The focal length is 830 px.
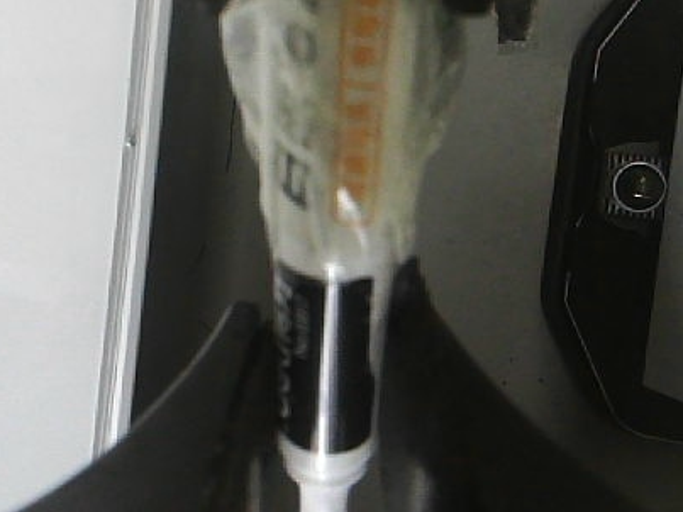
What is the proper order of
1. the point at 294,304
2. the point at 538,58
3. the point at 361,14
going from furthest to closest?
the point at 538,58 → the point at 294,304 → the point at 361,14

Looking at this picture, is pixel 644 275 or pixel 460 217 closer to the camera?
pixel 644 275

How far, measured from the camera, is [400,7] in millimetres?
79

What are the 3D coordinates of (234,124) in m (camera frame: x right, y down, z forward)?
(-0.130, -0.159, 1.003)

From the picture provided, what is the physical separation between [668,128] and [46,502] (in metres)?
0.814

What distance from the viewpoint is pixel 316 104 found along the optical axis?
3.29 inches

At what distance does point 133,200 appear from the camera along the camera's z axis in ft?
1.221

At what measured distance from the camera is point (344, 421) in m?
0.111

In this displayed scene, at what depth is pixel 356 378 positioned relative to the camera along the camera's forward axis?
0.107 metres

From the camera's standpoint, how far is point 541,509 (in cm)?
6.8

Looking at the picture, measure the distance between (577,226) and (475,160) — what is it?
6.05 inches

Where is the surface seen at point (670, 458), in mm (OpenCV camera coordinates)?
(363, 221, 958)

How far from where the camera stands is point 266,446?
0.102m

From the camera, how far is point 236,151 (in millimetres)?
1006

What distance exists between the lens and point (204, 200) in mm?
1018

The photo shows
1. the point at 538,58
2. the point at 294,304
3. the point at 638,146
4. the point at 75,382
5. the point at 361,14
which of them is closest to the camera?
the point at 361,14

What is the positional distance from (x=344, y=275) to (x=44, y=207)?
27.5cm

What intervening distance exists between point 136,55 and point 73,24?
3.3 cm

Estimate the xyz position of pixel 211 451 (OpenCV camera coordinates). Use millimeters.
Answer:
(-12, 17, 76)

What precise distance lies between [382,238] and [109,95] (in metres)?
0.289

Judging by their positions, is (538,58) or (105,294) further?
(538,58)

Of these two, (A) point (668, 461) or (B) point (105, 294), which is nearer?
(B) point (105, 294)
